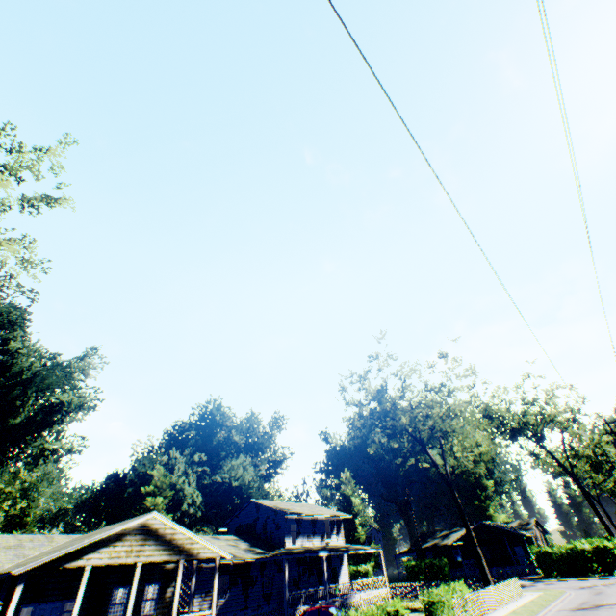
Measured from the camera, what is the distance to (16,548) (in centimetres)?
1859

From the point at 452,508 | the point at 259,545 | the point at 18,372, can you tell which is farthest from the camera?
the point at 452,508

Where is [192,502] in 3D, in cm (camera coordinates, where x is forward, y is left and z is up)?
(4462, 1680, -2824)

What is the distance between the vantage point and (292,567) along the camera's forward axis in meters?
31.3

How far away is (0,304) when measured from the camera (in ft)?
127

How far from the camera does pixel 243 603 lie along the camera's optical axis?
86.3ft

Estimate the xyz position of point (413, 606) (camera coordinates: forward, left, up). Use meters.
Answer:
(27.28, -9.34, -26.47)

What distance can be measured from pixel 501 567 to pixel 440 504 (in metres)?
33.6

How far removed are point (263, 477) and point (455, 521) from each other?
51.4 metres

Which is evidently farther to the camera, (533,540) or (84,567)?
(533,540)

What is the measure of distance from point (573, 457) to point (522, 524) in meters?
14.1

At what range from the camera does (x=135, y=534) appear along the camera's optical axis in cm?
1709

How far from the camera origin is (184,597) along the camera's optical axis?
24766 millimetres

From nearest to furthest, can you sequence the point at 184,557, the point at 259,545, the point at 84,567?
the point at 84,567
the point at 184,557
the point at 259,545

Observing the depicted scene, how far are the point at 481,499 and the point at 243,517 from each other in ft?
197

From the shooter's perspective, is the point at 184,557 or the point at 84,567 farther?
the point at 184,557

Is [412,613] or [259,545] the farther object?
[259,545]

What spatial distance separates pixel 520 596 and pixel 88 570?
3327cm

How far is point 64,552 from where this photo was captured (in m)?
14.4

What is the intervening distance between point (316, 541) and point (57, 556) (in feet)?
92.9

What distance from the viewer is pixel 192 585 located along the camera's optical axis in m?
20.1

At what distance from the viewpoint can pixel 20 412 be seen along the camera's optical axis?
37844mm

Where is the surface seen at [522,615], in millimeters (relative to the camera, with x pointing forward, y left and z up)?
(19438, -13515, -19407)
